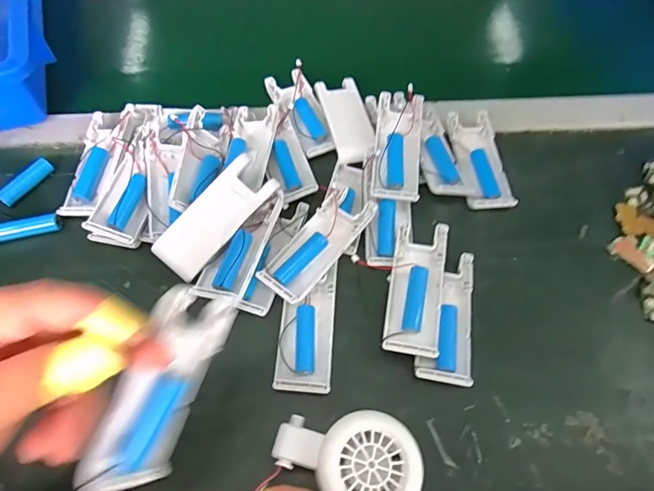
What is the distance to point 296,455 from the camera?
26.6 cm

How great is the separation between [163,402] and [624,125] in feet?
1.59

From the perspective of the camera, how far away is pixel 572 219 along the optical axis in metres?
0.40

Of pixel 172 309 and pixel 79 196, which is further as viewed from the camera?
pixel 79 196

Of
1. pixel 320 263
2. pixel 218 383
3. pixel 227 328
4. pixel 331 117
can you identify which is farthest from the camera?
pixel 331 117

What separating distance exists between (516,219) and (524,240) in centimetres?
2.1

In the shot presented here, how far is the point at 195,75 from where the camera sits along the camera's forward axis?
819mm

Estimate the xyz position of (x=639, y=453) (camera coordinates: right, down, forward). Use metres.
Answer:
(0.213, 0.142, 0.306)

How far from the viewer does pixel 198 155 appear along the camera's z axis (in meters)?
0.36

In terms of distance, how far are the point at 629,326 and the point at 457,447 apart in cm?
17.7

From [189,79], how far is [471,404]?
2.457ft

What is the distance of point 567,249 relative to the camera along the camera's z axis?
37.8 cm

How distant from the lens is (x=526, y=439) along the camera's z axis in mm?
306

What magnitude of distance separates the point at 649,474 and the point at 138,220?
41.2cm

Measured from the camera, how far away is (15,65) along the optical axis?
1.116ft

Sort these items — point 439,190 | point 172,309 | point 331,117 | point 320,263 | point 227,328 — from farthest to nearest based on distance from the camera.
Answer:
point 331,117
point 439,190
point 320,263
point 227,328
point 172,309

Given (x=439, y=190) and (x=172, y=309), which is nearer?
(x=172, y=309)

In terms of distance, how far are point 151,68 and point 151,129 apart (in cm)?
49.2

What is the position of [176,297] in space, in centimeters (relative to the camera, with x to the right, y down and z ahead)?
(-6.9, 2.4, 19.9)

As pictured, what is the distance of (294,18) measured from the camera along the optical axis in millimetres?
826

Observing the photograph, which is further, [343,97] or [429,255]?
[343,97]

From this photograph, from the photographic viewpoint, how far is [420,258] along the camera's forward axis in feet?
1.15

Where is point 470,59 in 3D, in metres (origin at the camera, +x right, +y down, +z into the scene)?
(0.284, -0.369, 0.882)
